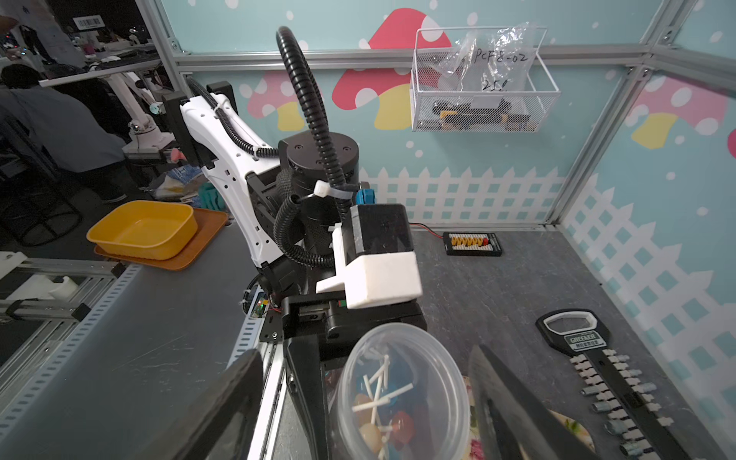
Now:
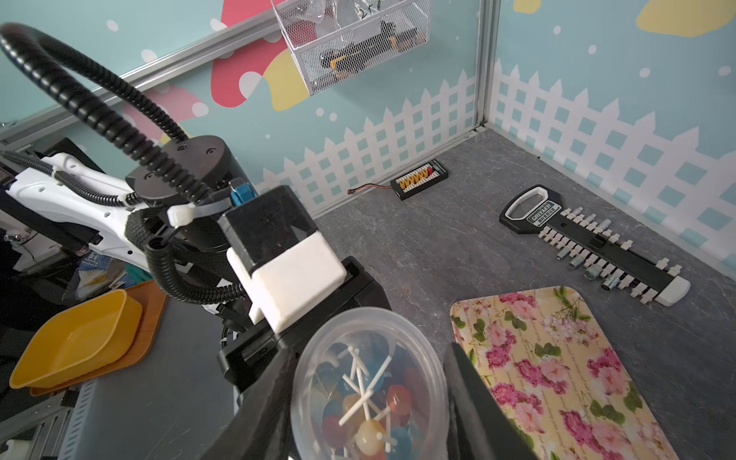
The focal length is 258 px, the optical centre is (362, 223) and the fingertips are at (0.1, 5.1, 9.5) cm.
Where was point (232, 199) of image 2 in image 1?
[355, 195]
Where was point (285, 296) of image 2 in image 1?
[375, 285]
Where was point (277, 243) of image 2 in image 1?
[383, 245]
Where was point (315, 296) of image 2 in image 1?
[393, 297]
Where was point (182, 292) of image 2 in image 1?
[283, 241]
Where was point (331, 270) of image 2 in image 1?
[413, 285]
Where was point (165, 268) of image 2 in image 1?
[287, 217]
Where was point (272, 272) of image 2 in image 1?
[372, 263]
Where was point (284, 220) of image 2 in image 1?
[394, 230]
